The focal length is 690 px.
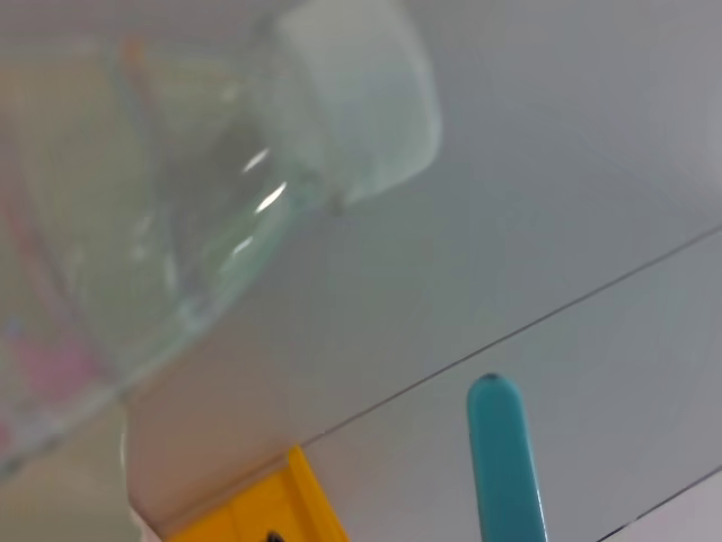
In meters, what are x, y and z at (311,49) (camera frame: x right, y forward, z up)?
(-0.006, 0.104, 0.034)

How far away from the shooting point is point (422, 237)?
47.0cm

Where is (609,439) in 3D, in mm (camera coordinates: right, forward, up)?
(261, 704, -169)

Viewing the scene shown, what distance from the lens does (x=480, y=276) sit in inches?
20.04

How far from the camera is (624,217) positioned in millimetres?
532

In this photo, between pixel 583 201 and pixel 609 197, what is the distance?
2.3cm

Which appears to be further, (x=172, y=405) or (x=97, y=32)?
(x=172, y=405)

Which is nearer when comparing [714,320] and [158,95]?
[158,95]

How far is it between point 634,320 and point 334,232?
31.7cm

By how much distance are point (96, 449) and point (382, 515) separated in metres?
0.37

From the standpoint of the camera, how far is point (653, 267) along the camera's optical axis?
578 mm

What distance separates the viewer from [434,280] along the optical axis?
495mm

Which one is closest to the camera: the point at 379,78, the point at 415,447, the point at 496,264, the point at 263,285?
the point at 379,78

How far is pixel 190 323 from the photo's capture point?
43.4cm

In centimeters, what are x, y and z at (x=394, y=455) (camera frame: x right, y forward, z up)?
(3.5, 58.8, -15.6)

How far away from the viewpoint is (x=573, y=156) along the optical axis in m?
0.48

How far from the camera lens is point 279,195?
1.352 feet

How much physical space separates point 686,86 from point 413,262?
0.743 ft

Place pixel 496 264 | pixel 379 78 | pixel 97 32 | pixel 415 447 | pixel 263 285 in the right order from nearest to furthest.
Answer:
pixel 379 78
pixel 97 32
pixel 263 285
pixel 496 264
pixel 415 447

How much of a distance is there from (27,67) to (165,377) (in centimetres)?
21.2

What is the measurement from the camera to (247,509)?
1.582ft

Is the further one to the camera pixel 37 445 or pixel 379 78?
pixel 37 445

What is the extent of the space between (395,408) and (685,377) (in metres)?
0.33
